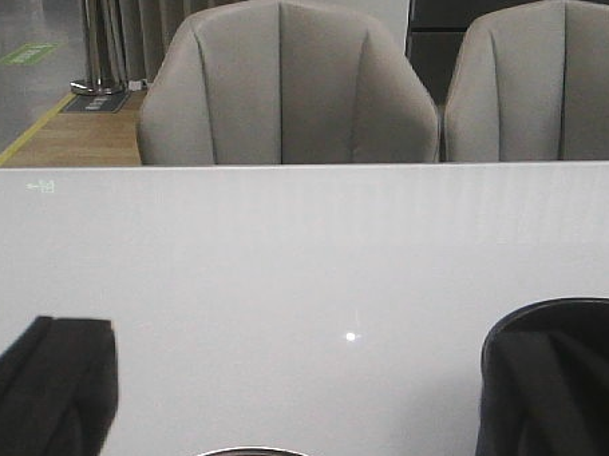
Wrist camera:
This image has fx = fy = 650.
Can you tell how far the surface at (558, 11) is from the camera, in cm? It's about 118.7 cm away.
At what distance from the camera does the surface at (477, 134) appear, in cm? I'd estimate 111.7 cm.
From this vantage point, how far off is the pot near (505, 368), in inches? About 4.2 in.
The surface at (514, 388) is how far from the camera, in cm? About 10.3 cm.
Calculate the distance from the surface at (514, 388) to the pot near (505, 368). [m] Roughly 0.004 m in a straight line.
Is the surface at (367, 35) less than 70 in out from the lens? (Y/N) Y
